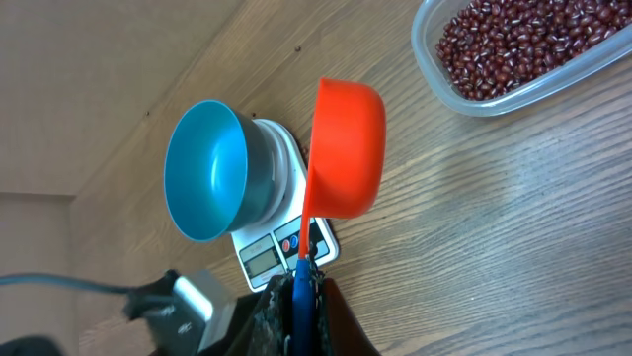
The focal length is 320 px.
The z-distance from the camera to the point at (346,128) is five inches.
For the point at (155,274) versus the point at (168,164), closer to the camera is the point at (168,164).
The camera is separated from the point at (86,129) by twenty-seven inches.
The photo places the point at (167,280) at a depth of nine inches.
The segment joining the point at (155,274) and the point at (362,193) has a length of twenty-five inches.
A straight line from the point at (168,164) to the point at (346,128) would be fifteen inches long.
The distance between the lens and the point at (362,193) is five inches.
